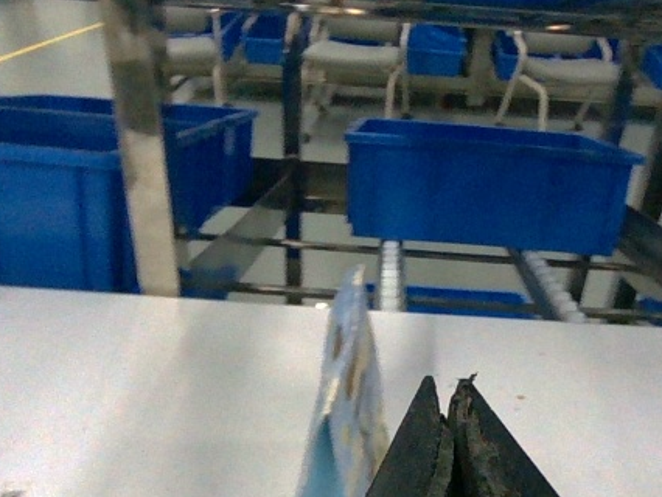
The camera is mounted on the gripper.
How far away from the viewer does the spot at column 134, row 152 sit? approximately 21.8 inches
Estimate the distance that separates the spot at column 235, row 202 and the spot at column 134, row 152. approximately 25.5 inches
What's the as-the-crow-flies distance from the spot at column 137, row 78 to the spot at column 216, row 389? approximately 10.3 inches
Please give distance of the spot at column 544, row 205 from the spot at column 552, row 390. approximately 21.3 inches
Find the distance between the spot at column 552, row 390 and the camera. approximately 19.8 inches
